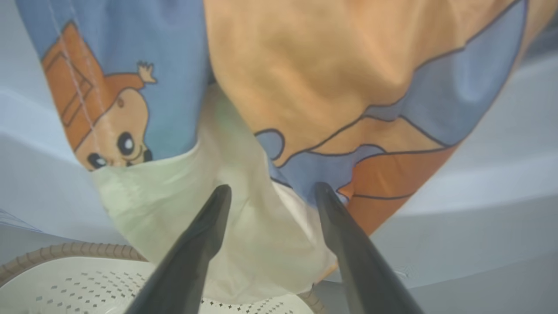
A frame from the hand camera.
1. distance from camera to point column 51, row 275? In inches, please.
around 6.3 inches
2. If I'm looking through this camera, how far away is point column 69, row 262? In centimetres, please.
around 16.2 centimetres
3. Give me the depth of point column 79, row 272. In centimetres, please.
around 17.3 centimetres
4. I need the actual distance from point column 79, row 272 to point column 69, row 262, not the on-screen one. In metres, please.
around 0.018 metres
